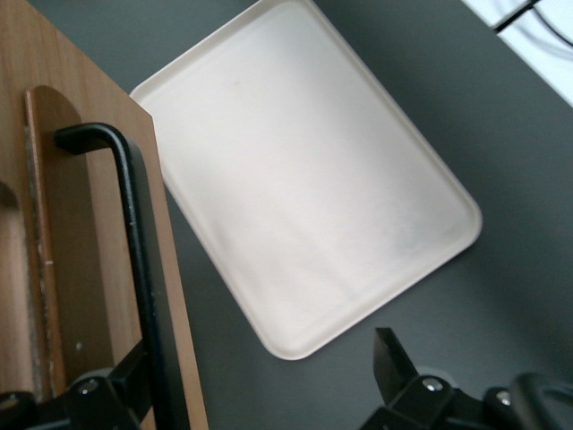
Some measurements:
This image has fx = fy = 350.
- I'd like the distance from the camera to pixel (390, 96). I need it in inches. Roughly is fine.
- around 15 inches
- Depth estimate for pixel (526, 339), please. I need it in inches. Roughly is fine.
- around 13 inches
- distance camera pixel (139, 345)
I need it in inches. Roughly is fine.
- around 5 inches
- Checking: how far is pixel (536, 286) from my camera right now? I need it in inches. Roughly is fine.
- around 14 inches
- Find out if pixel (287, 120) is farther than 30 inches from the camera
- nope
